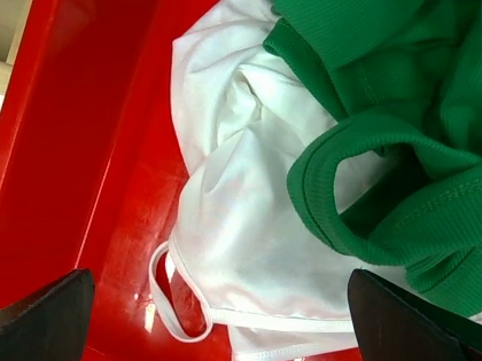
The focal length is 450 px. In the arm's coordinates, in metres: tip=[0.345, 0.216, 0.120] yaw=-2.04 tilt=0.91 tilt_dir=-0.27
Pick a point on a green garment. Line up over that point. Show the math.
Green garment: at (443, 50)
Where the gripper would land: (256, 265)
Offset right in the picture ≈ 0.083 m
Offset up in the picture ≈ 0.093 m
Picture right, in the arm's axes = (cos(yaw), sin(yaw)) = (cos(-2.04), sin(-2.04)) = (-0.452, -0.892)
Picture up, in the arm's axes = (-sin(yaw), cos(yaw)) = (0.892, -0.452)
Move = offset right × picture right + offset up × picture up = 0.083 × (-0.452, -0.892) + 0.093 × (0.892, -0.452) = (0.045, -0.116) m
Goal = tip + move = (0.345, 0.216) + (0.045, -0.116) = (0.390, 0.100) m
Distance to move = √(0.045² + (-0.116)²) = 0.124 m
Lined up to begin with (within 0.02 m)? 0.124 ≥ 0.02, so no
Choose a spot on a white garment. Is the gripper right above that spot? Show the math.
White garment: at (262, 277)
Where the gripper would land: (256, 265)
Offset right in the picture ≈ 0.002 m
Offset up in the picture ≈ -0.007 m
Picture right, in the arm's axes = (cos(yaw), sin(yaw)) = (cos(-2.04), sin(-2.04)) = (-0.452, -0.892)
Picture up, in the arm's axes = (-sin(yaw), cos(yaw)) = (0.892, -0.452)
Move = offset right × picture right + offset up × picture up = 0.002 × (-0.452, -0.892) + (-0.007) × (0.892, -0.452) = (-0.007, 0.001) m
Goal = tip + move = (0.345, 0.216) + (-0.007, 0.001) = (0.338, 0.217) m
Distance to move = √((-0.007)² + 0.001²) = 0.007 m
Lined up (within 0.02 m)? 0.007 < 0.02, so yes
